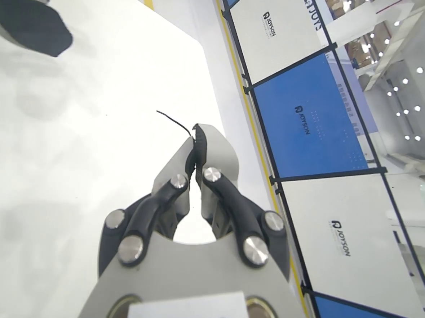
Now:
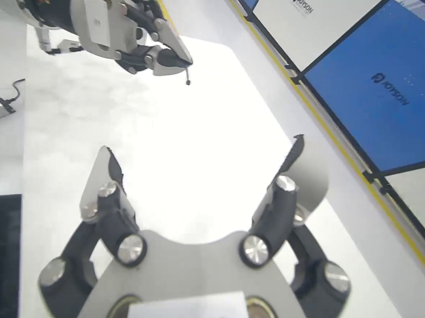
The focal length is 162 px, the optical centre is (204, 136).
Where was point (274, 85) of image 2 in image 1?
[228, 89]
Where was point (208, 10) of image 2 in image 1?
out of view
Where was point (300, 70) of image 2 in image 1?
[252, 83]
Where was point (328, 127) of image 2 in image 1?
[258, 137]
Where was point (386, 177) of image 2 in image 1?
[282, 182]
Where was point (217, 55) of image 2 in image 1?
[188, 52]
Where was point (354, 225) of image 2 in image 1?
hidden
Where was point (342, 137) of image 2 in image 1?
[265, 147]
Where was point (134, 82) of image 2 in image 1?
[89, 53]
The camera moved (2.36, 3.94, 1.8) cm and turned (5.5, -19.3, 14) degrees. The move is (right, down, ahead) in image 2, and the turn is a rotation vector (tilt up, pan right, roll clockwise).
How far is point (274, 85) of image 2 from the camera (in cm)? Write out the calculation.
Match in image 1: (228, 89)
Lens distortion: small
Without the rotation = (228, 89) rotated by (-5.5, 19.3, -14) degrees = (275, 90)
Disparity in y = 90 - 85 = 5 px, too small to triangulate
Depth by eye ≈ 180.0 cm
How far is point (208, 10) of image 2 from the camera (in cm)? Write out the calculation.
Match in image 1: out of view, so can't triangulate
Depth by eye ≈ 208.2 cm
